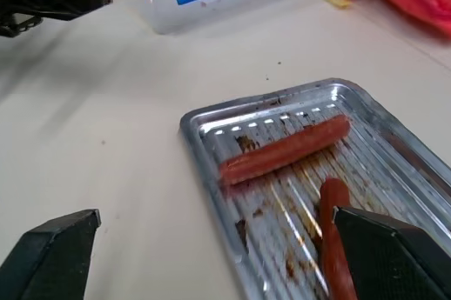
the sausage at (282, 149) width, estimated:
1.7 cm
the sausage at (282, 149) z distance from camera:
21.5 cm
